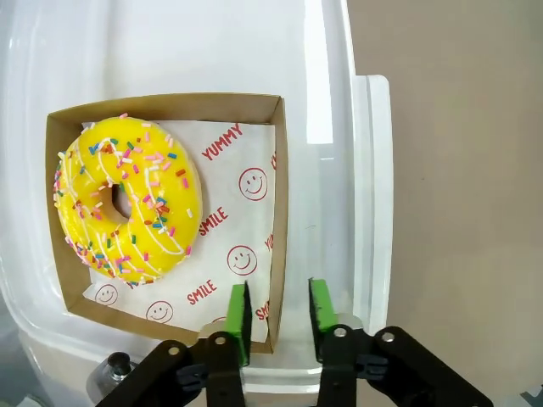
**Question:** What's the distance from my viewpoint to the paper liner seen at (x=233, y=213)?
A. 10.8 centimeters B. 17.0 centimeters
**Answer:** B

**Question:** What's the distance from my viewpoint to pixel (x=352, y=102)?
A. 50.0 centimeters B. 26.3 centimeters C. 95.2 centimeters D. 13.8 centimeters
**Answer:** D

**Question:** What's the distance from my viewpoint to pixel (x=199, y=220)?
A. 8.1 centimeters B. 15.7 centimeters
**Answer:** B

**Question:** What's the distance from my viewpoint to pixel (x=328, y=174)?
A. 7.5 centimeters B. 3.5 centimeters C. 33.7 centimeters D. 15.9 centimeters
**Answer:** D

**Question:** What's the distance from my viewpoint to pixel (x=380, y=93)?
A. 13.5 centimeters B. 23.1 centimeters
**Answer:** A

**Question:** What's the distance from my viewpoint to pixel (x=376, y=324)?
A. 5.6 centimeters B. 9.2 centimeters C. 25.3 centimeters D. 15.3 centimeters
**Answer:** D

